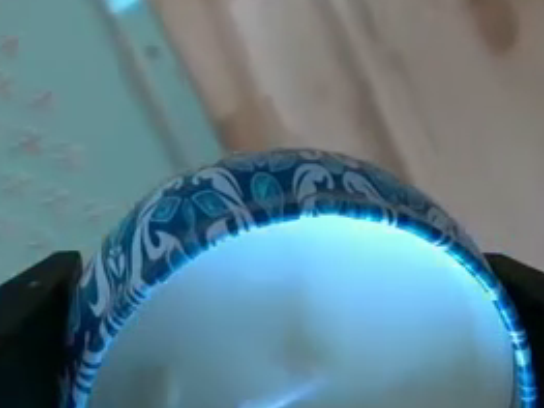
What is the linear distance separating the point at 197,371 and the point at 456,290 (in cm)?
3.4

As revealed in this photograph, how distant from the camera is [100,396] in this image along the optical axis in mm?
81

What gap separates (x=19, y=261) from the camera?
161mm

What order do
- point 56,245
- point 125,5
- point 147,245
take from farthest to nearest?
point 125,5 → point 56,245 → point 147,245

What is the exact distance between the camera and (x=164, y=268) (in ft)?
0.234

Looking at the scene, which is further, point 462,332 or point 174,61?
point 174,61

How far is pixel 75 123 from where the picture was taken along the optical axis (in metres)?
0.160

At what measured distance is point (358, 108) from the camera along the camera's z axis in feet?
1.024

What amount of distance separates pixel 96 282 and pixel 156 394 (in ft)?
0.054

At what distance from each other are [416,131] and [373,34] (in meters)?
0.049

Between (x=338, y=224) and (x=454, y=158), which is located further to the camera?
(x=454, y=158)

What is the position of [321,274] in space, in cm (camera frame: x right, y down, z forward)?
(0.6, 0.8, 8.2)

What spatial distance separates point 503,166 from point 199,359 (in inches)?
10.17

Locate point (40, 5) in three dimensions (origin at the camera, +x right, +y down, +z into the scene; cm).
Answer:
(-5.7, -4.9, 15.9)

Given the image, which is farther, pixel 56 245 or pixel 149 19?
pixel 149 19

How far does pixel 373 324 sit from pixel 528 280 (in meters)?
0.026

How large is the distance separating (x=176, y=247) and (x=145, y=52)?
0.254 metres

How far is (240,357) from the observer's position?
86mm

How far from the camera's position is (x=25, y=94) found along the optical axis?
0.524 feet

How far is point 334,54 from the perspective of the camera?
1.021 feet

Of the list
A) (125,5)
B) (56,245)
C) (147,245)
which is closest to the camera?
(147,245)

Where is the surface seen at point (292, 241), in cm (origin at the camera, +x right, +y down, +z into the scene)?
(0.2, 0.4, 8.0)

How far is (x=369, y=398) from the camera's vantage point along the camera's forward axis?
9.1cm
